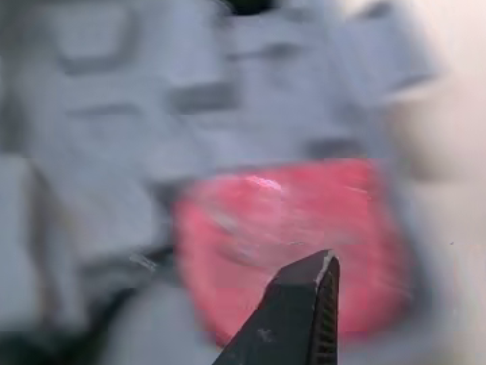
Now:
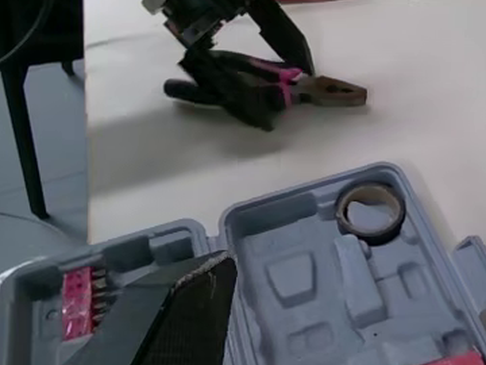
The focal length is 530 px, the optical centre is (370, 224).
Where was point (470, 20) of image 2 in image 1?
out of view
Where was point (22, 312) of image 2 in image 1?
out of view
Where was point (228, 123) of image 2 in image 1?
out of view
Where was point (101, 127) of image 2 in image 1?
out of view
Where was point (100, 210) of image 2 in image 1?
out of view
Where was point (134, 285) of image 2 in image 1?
on the gripper
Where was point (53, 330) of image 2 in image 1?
out of view
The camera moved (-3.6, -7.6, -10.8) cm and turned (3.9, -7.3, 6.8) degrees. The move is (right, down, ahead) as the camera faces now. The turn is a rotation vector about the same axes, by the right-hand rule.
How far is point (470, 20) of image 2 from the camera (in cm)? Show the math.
Same point in image 1: out of view, so can't triangulate
Depth by eye ~ 46.3 cm
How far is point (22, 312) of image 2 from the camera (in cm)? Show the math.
Same point in image 1: out of view, so can't triangulate
Depth by eye ~ 30.2 cm
